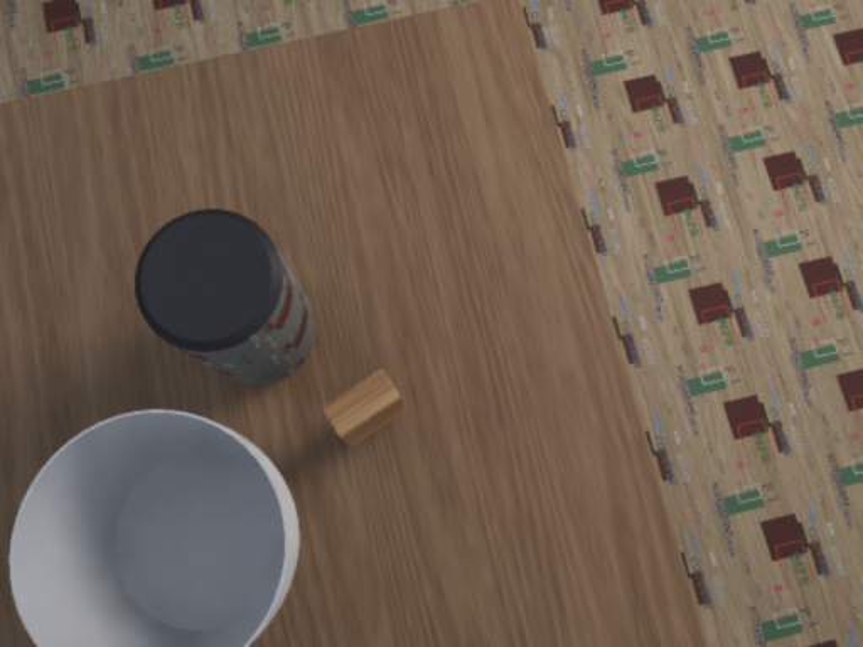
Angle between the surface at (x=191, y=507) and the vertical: 90°
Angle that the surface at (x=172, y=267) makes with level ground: 0°
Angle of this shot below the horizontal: 78°
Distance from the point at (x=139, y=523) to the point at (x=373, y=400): 6 in
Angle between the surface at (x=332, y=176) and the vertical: 90°
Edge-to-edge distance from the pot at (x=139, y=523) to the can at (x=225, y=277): 1 in
